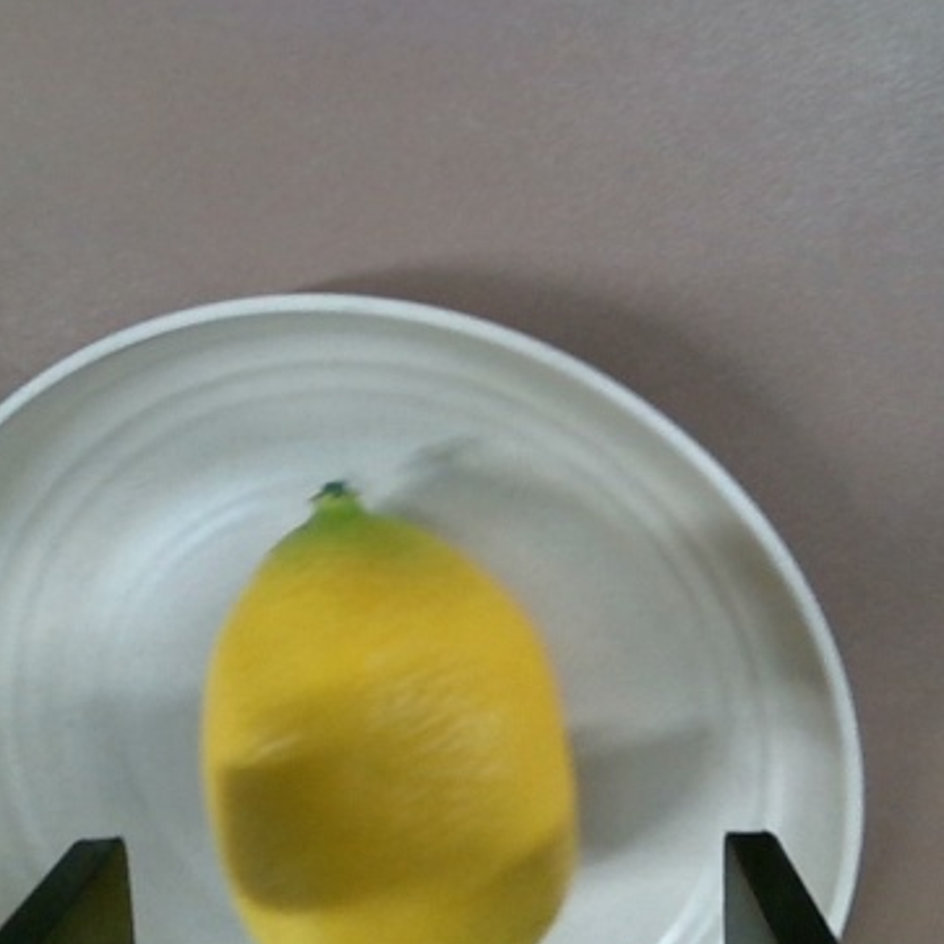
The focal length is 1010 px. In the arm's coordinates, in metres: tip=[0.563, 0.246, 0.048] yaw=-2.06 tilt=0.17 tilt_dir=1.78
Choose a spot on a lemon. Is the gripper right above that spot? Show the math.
Lemon: pixel (387, 749)
Going straight down, the gripper lands at: (429, 848)
Offset right in the picture ≈ -0.005 m
Offset up in the picture ≈ 0.020 m
Picture right, in the arm's axes = (cos(yaw), sin(yaw)) = (cos(-2.06), sin(-2.06)) = (-0.470, -0.883)
Picture up, in the arm's axes = (-sin(yaw), cos(yaw)) = (0.883, -0.470)
Move = offset right × picture right + offset up × picture up = -0.005 × (-0.470, -0.883) + 0.020 × (0.883, -0.470) = (0.020, -0.005) m
New position = tip + move = (0.563, 0.246) + (0.020, -0.005) = (0.583, 0.241) m
Length of the move = √(0.020² + (-0.005)²) = 0.021 m
Lined up (within 0.02 m)? 0.021 ≥ 0.02, so no
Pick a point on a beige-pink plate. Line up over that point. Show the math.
Beige-pink plate: pixel (700, 608)
Going straight down, the gripper lands at: (429, 848)
Offset right in the picture ≈ 0.046 m
Offset up in the picture ≈ 0.024 m
Picture right, in the arm's axes = (cos(yaw), sin(yaw)) = (cos(-2.06), sin(-2.06)) = (-0.470, -0.883)
Picture up, in the arm's axes = (-sin(yaw), cos(yaw)) = (0.883, -0.470)
Move = offset right × picture right + offset up × picture up = 0.046 × (-0.470, -0.883) + 0.024 × (0.883, -0.470) = (0.000, -0.052) m
New position = tip + move = (0.563, 0.246) + (0.000, -0.052) = (0.563, 0.194) m
Length of the move = √(0.000² + (-0.052)²) = 0.052 m
Already lined up (within 0.02 m)? 0.052 ≥ 0.02, so no
